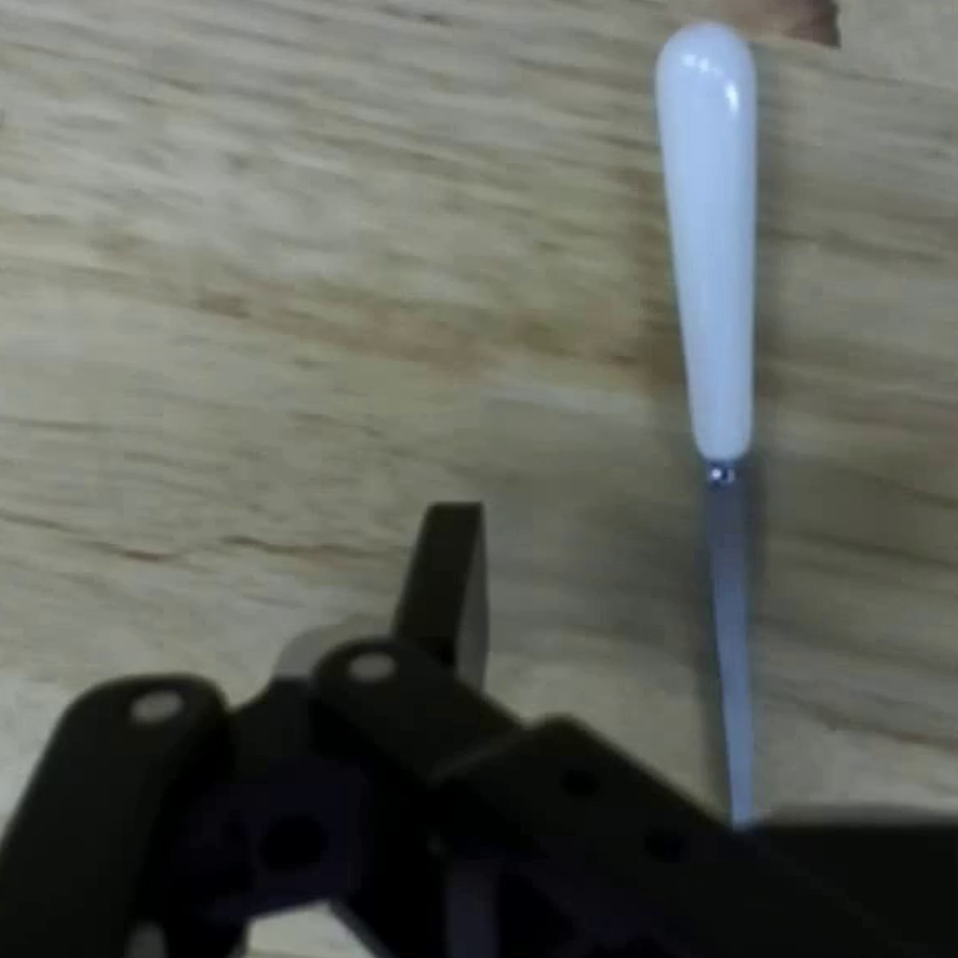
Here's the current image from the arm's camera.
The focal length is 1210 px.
A grasp on the white handle at pixel (706, 65) requires a jaw opening of about 1cm.
The distance between the lens and the white handle at pixel (706, 65) is 16cm.
The physical length of the white handle at pixel (706, 65) comes to roughly 6cm.
